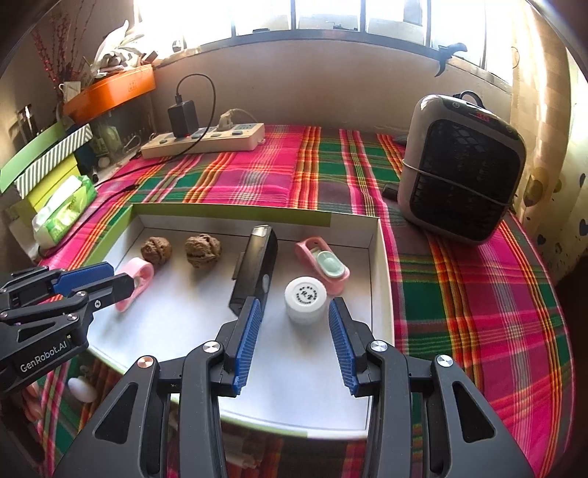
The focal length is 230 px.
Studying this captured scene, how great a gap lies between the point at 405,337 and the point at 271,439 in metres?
0.110

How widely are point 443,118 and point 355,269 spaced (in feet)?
0.474

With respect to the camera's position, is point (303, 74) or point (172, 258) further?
point (303, 74)

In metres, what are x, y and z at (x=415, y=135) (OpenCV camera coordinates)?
(0.106, -0.096, 0.157)

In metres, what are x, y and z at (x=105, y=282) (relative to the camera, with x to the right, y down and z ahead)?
(-0.125, 0.024, 0.112)

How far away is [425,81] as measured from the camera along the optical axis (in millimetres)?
304

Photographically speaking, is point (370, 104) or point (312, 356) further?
point (370, 104)

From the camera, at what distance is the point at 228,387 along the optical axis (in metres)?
0.064

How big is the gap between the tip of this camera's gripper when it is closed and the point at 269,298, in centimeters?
3.5

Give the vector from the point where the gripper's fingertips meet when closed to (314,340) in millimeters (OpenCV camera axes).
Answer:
(13, 24, 8)

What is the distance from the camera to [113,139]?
0.365 meters

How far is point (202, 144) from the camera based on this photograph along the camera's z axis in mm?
342

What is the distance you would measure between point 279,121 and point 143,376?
511mm

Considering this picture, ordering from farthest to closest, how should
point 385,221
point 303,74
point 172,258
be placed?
point 303,74, point 385,221, point 172,258

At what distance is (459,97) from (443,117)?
0.226ft

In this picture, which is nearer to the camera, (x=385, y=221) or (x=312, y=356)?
(x=312, y=356)

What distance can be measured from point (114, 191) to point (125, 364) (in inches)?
12.19

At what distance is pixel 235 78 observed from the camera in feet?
1.299

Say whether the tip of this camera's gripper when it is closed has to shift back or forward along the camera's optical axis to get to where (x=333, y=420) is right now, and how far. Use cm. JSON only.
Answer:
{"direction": "back", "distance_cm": 2.8}

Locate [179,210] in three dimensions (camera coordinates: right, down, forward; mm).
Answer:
(-104, -34, 190)

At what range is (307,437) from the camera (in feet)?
0.239

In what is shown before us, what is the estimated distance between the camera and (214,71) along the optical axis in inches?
15.20

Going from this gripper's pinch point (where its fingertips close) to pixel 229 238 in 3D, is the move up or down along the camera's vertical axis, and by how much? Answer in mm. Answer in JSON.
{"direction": "up", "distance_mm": 44}

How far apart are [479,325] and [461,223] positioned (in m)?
0.095

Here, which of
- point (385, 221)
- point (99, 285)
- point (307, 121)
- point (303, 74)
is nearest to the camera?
point (99, 285)

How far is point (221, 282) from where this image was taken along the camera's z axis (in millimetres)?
169

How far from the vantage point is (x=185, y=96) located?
0.429m
